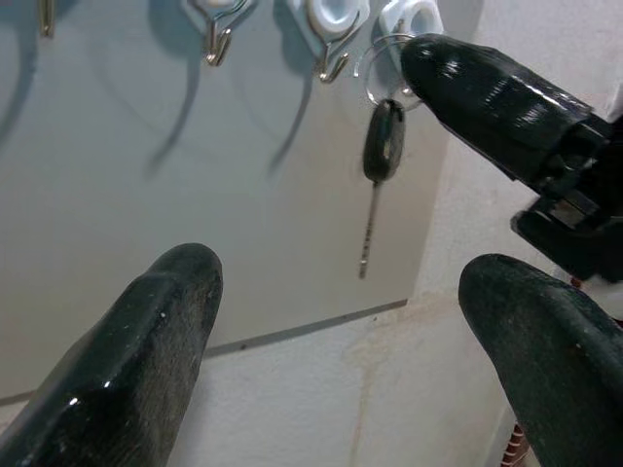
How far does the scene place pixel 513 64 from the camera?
0.13 m

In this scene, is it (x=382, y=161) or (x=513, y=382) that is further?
(x=382, y=161)

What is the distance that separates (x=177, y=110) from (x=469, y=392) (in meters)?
0.46

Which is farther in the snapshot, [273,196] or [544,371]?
[273,196]

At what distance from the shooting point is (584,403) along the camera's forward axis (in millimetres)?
61

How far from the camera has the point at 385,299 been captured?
0.32m

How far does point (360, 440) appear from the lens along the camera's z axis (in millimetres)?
380

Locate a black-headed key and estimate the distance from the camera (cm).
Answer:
[383, 145], 16.4 cm

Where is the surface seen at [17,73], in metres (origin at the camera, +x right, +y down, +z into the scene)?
(-0.110, -0.059, 0.144)

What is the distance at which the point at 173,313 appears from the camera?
70mm

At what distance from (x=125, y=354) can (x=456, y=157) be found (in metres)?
0.28

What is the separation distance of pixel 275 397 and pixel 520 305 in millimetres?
248

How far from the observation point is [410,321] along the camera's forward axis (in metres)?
0.35

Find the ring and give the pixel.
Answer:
(383, 68)

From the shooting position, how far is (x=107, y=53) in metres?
0.16

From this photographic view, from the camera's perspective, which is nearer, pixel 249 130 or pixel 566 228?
pixel 566 228

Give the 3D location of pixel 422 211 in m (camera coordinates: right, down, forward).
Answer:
(0.081, -0.016, 0.298)

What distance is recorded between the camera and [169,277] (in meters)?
0.08

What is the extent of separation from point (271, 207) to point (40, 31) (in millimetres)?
125
